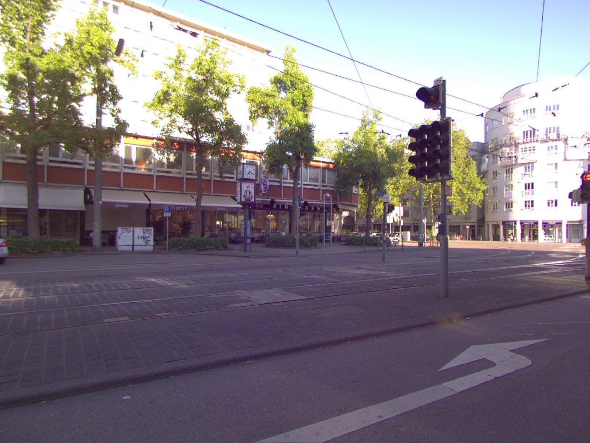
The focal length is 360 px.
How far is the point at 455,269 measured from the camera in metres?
12.3

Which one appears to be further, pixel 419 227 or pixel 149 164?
pixel 419 227

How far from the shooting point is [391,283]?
29.3 ft

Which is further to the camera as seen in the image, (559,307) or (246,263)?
(246,263)

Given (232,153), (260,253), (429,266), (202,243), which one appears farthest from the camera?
(232,153)

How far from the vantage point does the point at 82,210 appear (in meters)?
26.0

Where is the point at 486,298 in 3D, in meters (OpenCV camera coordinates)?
(3.74, 1.44, 7.16)

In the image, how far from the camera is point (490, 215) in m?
65.6

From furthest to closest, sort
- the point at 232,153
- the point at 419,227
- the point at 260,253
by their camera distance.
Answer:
the point at 419,227, the point at 232,153, the point at 260,253

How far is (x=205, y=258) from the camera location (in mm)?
18010

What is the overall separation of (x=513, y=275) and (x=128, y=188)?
79.4 feet

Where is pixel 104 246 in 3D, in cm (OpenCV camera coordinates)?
(-1204, 150, 2274)

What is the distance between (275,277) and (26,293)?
5.48 metres

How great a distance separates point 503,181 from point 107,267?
216ft

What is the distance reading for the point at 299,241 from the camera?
90.1 ft

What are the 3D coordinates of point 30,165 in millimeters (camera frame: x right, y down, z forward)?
(-14192, -2854, 19239)

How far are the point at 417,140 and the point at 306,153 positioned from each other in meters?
21.2

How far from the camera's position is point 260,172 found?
31579 mm

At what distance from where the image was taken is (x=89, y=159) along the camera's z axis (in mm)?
24686

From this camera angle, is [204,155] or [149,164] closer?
[149,164]

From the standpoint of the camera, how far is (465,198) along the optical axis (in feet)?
231

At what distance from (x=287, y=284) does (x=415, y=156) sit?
3.98 metres

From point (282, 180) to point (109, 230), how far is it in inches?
589
